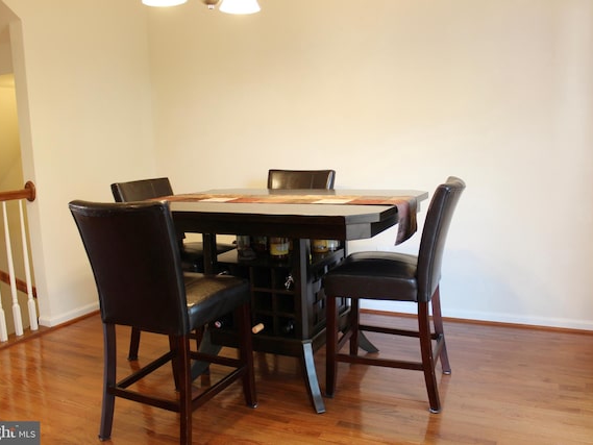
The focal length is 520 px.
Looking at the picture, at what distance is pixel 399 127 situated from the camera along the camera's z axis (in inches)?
129

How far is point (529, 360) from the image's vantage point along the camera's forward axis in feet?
8.59

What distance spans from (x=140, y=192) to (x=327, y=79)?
1444mm

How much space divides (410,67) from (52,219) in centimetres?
249

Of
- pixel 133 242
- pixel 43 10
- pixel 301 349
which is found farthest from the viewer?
pixel 43 10

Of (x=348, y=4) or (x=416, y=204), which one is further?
(x=348, y=4)

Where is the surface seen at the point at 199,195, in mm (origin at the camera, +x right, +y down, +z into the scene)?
(-513, -144, 2739)

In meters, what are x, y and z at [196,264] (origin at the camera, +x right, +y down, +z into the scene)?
(-0.53, 0.22, 2.76)

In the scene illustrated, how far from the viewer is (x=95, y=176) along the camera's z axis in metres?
3.68

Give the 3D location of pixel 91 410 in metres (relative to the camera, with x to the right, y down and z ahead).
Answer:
(-0.90, 0.82, 2.27)

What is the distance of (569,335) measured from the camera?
294cm

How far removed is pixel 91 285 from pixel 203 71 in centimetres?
176

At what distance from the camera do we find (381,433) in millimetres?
2005

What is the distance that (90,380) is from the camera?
256 centimetres

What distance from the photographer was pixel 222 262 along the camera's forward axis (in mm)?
2423

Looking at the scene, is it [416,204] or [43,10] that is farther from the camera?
[43,10]

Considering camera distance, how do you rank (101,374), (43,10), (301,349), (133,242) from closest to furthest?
1. (133,242)
2. (301,349)
3. (101,374)
4. (43,10)

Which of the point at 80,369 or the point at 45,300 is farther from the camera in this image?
the point at 45,300

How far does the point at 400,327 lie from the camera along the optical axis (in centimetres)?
318

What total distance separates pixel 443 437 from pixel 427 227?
0.80 m

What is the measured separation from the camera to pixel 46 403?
234 cm

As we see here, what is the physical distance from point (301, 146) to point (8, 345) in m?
2.21

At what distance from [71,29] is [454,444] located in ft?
10.9
